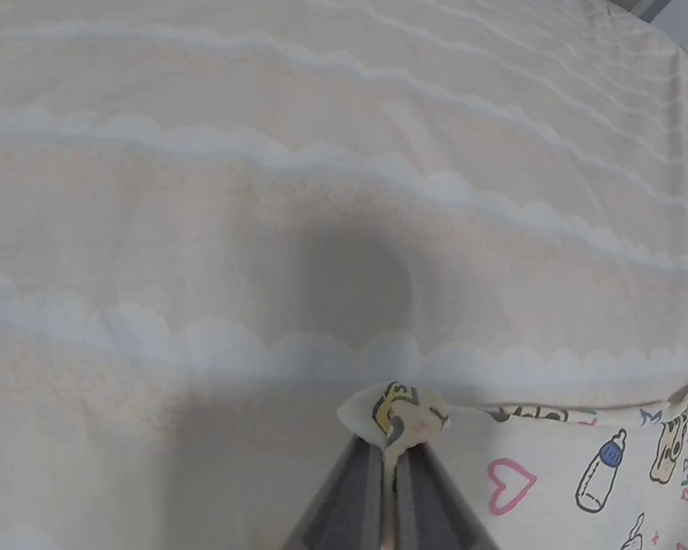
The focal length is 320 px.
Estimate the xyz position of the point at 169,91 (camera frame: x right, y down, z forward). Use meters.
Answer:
(-0.081, -0.082, 0.126)

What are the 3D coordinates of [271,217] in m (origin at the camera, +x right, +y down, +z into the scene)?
(-0.026, -0.020, 0.114)

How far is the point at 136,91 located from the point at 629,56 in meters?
0.710

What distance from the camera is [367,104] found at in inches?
5.86

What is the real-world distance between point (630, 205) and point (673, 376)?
0.129 metres

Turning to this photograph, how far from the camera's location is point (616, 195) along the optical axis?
18.1 centimetres

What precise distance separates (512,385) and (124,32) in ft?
0.854

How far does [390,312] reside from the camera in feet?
0.364

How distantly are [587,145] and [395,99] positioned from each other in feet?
0.549

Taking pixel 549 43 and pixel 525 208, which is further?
pixel 549 43

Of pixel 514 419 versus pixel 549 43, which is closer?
pixel 514 419

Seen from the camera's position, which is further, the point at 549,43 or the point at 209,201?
the point at 549,43

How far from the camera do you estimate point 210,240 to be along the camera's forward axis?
0.106 meters

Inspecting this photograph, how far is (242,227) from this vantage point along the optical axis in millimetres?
111

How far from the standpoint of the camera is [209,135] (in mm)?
122

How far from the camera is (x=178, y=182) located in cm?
11.2

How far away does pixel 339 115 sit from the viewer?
5.56 inches

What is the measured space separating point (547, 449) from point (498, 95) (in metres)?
0.212

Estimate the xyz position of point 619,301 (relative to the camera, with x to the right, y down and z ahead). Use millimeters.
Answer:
(153, 16, 142)

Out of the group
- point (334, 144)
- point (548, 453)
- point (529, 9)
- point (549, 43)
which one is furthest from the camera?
point (529, 9)

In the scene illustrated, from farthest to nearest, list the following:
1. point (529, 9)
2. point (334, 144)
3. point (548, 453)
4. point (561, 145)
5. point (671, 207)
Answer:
point (529, 9) → point (671, 207) → point (561, 145) → point (334, 144) → point (548, 453)

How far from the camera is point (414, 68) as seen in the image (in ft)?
0.567

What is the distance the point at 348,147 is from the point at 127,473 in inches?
5.57
